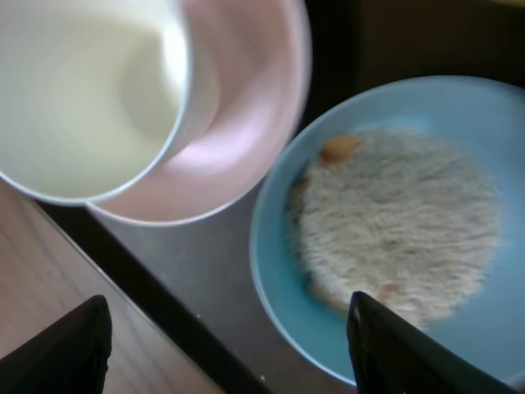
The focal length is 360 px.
Q1. Tell me the along-axis distance from the gripper's tips to the light blue bowl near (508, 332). Give it in centimetres.
A1. 3.9

Q2. what in-plane offset gets the end effector aligned with the light blue bowl in the wrist cam view
Give it in centimetres. Positive means left and up.
A2. (-11.9, -4.2)

